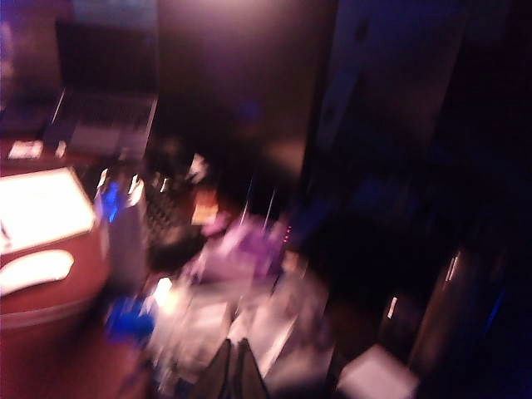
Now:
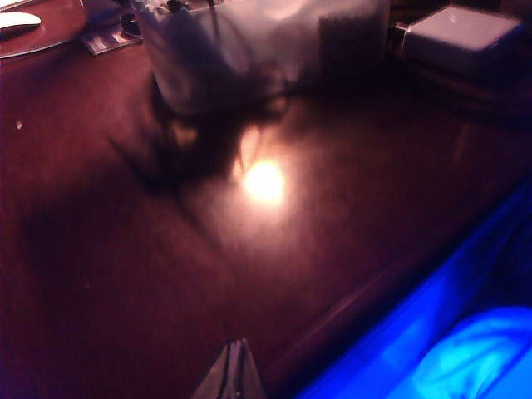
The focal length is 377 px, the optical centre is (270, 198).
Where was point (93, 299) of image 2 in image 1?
out of view
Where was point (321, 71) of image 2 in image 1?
out of view
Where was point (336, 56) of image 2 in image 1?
out of view
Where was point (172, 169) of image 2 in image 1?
out of view
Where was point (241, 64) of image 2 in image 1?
out of view
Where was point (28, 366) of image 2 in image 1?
out of view
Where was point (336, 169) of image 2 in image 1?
out of view
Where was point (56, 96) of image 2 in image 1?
[74, 384]
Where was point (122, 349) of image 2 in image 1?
out of view
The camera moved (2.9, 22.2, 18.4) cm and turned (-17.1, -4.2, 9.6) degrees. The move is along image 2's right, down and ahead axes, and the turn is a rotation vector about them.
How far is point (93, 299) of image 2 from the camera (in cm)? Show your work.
Same point in image 1: out of view, so can't triangulate
Depth ≈ 20.4 cm
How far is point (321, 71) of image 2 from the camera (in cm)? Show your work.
Same point in image 1: out of view, so can't triangulate
Depth ≈ 34.6 cm
